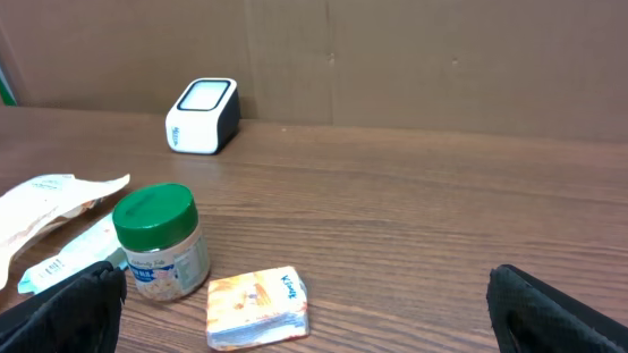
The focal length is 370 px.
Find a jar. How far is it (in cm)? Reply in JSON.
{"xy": [159, 228], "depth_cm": 28.8}
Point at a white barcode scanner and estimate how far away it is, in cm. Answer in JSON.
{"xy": [204, 115], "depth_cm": 55.8}
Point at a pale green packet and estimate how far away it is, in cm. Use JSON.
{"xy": [93, 249], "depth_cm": 35.6}
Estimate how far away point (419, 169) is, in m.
0.495
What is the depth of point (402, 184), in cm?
46.6
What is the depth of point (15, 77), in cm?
87.1
